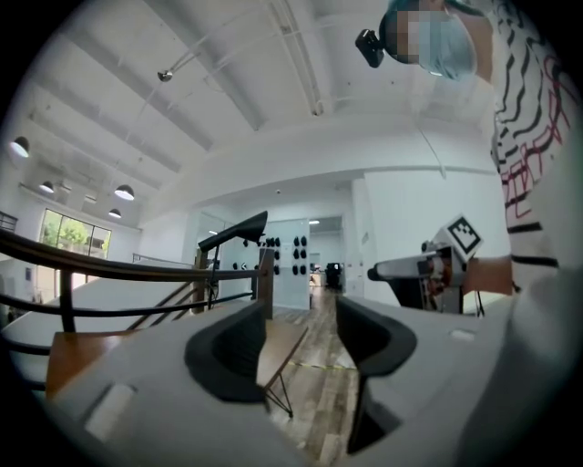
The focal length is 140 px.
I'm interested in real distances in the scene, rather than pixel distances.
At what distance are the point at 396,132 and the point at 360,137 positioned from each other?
0.583m

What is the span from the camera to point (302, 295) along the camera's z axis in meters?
3.410

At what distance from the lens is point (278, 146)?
6.881 feet

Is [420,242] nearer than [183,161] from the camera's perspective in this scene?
Yes

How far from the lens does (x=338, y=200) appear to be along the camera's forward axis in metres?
3.707

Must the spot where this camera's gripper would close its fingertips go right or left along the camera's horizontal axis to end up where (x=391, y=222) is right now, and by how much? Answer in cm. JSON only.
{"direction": "right", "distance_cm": 103.1}

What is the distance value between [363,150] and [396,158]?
44.2cm

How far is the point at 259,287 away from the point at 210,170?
2.763 metres

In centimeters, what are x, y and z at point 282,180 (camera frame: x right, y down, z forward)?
(-19.0, -71.1, 185.5)

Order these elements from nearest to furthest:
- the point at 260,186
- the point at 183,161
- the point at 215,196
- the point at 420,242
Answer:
1. the point at 420,242
2. the point at 260,186
3. the point at 215,196
4. the point at 183,161

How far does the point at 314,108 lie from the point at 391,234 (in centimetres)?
229.8

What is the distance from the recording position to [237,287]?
13.104 ft

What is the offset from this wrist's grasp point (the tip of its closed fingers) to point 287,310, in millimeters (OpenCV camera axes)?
(-238, 1981, 3105)

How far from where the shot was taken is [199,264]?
7.148ft

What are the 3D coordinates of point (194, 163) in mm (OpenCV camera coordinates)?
(-2909, -1919, 3172)

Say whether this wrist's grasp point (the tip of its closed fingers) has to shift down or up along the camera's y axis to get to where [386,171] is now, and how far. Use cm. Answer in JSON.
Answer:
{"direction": "up", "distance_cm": 81.1}

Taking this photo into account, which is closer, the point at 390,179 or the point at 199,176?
the point at 390,179

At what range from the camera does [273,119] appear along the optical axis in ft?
7.566

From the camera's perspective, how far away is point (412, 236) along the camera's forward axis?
4.014 feet

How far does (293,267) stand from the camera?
3.655 m

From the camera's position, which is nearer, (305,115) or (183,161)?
(305,115)

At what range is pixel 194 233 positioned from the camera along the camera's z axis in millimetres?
3176

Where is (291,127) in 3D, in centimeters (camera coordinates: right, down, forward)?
(-9.8, -188.1, 215.1)

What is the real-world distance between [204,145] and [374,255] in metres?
4.199

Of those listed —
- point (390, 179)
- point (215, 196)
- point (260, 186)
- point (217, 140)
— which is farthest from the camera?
point (217, 140)

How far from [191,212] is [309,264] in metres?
3.469

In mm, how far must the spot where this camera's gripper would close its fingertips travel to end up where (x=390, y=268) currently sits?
148
